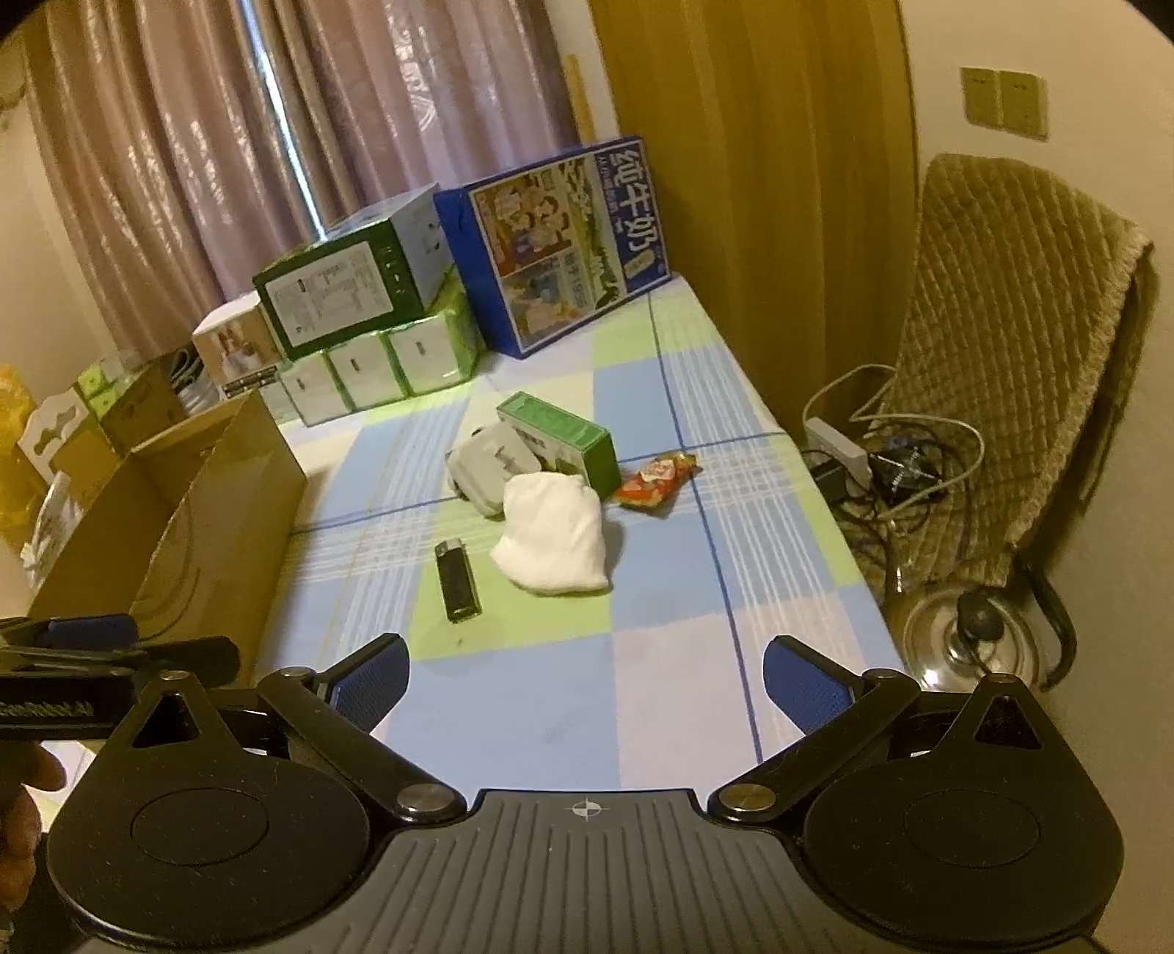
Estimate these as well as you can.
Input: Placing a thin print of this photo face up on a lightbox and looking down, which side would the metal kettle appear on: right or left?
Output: Right.
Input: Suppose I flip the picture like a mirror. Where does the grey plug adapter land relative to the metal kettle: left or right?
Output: Right.
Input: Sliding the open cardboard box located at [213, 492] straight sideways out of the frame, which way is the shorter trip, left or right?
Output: Left.
